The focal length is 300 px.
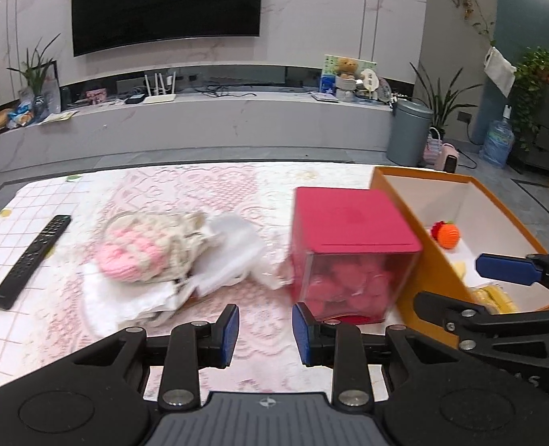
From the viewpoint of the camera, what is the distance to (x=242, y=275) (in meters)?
0.338

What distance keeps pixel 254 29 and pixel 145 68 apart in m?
0.725

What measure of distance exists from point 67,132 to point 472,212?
2039 mm

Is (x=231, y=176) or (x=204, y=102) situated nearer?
(x=231, y=176)

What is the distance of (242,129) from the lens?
5.619 feet

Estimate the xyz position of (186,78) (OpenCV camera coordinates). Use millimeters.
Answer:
(-550, -931, 1690)

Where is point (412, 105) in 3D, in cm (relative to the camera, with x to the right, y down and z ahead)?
(84.5, -73.0, 160.0)

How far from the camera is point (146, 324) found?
30.1cm

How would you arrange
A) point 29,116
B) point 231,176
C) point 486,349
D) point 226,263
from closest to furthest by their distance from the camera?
1. point 486,349
2. point 226,263
3. point 231,176
4. point 29,116

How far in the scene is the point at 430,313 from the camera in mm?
172

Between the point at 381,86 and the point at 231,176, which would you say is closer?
the point at 231,176

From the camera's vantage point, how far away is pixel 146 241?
12.13 inches

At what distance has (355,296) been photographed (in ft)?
0.982

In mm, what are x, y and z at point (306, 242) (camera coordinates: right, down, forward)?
(30, 18, 272)

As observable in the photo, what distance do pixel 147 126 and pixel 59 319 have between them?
1562 millimetres

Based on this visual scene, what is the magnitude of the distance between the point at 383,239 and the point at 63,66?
2182mm

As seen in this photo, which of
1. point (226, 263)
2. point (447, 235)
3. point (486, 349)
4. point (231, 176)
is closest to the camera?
point (486, 349)

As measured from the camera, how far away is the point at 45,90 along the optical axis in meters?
1.442

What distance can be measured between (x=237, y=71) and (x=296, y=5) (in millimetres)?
589

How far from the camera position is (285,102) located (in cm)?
165.2

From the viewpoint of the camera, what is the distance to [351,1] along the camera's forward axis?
4.905 feet

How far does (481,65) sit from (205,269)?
2.706m
